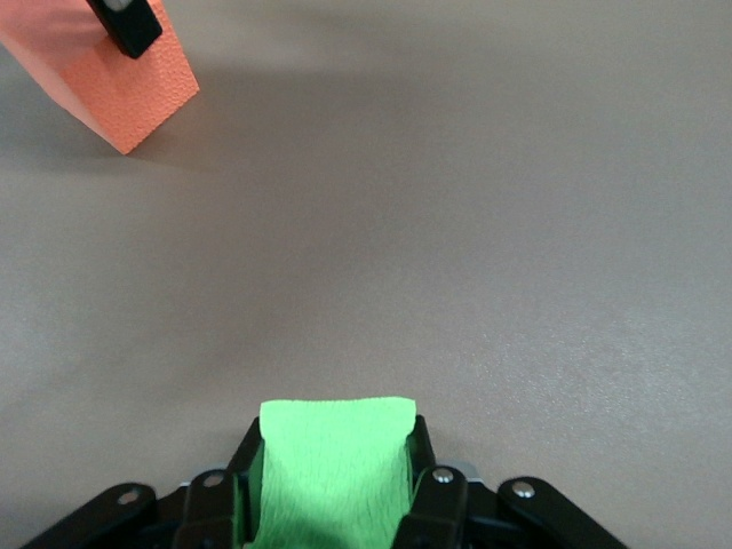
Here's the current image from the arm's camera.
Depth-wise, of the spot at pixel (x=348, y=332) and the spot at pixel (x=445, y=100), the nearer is the spot at pixel (x=348, y=332).
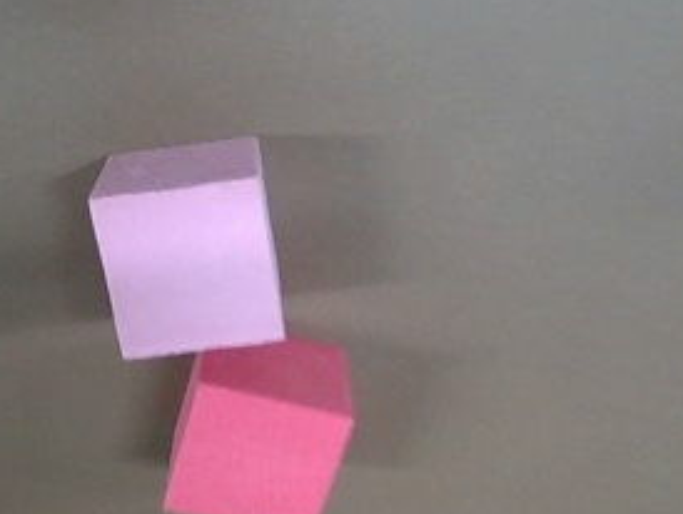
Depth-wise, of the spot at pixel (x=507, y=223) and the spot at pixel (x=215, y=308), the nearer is the spot at pixel (x=215, y=308).
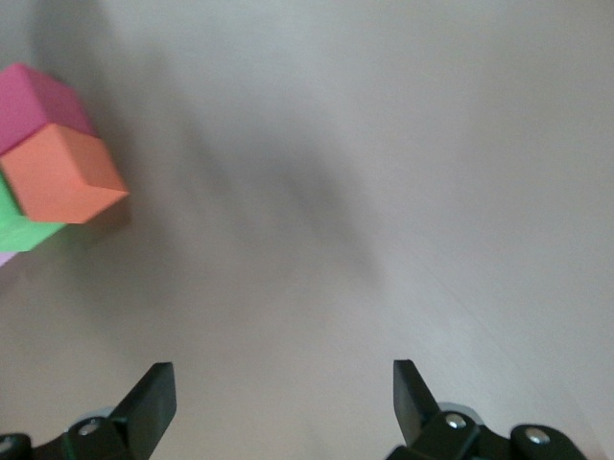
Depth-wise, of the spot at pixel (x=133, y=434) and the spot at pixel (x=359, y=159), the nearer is the spot at pixel (x=133, y=434).
